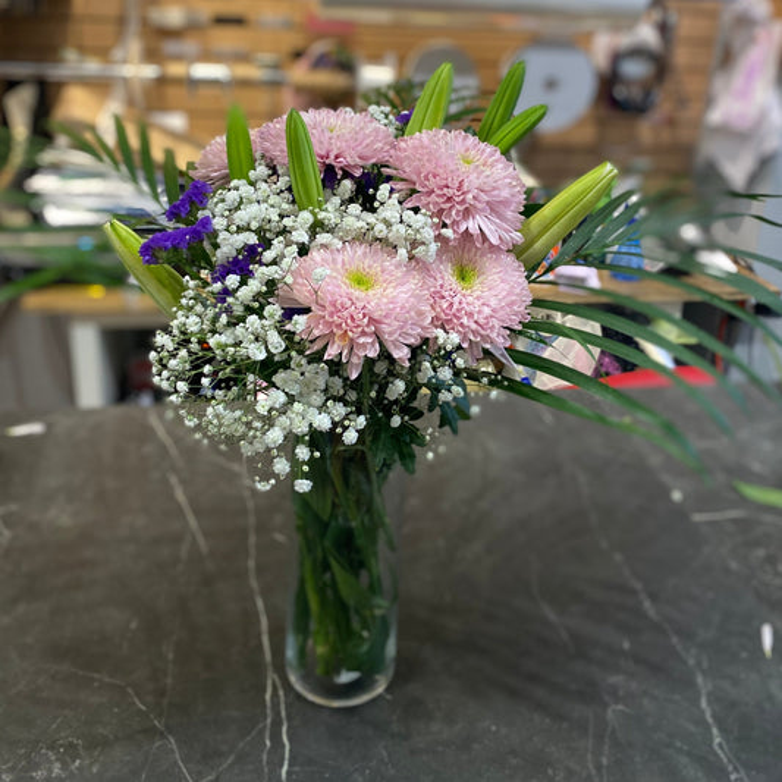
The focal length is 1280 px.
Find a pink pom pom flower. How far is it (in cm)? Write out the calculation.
Pixel: (361, 304)
Endpoints: (292, 272), (430, 335)
Apparent size = sqrt((430 - 292)^2 + (335 - 272)^2) = 152 px
Physical size: about 11.0 cm
Distance from the camera = focal length * physical size / apparent size = 1280 * 11.0 / 152 = 92.6 cm
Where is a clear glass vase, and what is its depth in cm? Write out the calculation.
Pixel: (341, 578)
Endpoints: (338, 437), (341, 704)
Apparent size = sqrt((341 - 338)^2 + (704 - 437)^2) = 267 px
Physical size: about 24.1 cm
Distance from the camera = focal length * physical size / apparent size = 1280 * 24.1 / 267 = 115.5 cm
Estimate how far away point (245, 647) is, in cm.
126.2
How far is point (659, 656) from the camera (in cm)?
127.6
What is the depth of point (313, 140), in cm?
98.0
